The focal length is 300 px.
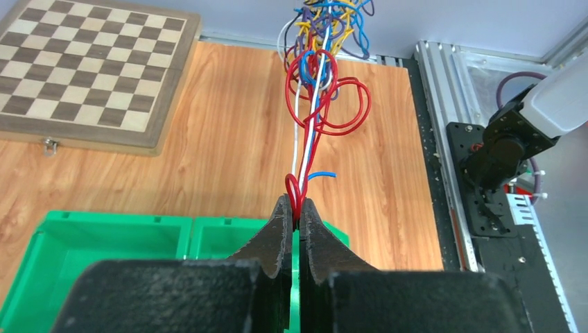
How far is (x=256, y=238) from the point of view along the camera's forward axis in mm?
94

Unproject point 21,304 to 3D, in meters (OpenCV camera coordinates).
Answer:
(-0.269, 0.131, 0.288)

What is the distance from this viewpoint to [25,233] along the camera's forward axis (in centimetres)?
35.5

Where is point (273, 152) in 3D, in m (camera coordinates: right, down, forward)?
(-0.039, -0.026, 0.453)

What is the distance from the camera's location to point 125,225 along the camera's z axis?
0.306m

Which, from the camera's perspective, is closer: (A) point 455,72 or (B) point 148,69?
(B) point 148,69

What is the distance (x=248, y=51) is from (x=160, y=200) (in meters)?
0.309

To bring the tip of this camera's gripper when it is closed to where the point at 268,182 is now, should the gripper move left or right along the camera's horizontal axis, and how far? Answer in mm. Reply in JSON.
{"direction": "left", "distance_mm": 42}

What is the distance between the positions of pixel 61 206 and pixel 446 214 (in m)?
0.539

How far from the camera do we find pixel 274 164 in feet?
1.457

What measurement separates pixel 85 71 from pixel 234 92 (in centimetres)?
22.0

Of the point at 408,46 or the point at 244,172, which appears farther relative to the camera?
the point at 408,46

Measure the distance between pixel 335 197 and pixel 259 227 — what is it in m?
0.150

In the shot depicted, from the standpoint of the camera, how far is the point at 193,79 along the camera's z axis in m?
0.497

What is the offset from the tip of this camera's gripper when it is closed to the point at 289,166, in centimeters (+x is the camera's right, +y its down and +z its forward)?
(-1.3, -2.2, 29.6)

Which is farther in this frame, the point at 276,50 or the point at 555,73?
the point at 276,50

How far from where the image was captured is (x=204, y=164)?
42.9 centimetres

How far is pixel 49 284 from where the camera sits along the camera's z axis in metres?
0.323

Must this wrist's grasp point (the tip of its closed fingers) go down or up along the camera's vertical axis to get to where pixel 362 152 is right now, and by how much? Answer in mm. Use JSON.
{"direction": "up", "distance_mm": 43}

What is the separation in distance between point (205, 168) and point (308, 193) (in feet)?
0.497

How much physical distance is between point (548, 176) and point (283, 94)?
0.465 meters

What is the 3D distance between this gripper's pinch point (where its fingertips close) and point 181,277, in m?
0.117

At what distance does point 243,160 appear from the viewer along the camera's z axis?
44.1 centimetres

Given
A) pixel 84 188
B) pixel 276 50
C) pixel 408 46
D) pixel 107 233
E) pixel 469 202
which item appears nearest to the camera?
pixel 107 233

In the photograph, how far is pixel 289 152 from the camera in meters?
0.457

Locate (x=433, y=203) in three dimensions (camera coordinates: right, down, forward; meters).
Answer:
(0.208, 0.053, 0.462)

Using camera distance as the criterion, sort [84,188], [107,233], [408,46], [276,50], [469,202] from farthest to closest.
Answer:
[408,46] → [276,50] → [469,202] → [84,188] → [107,233]
